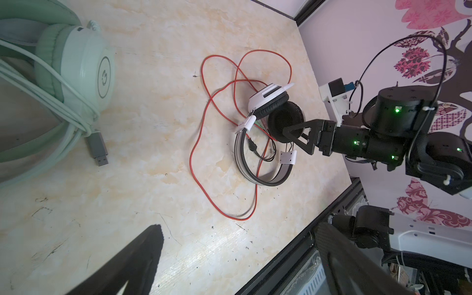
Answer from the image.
### The mint-green headset right of the gripper?
no

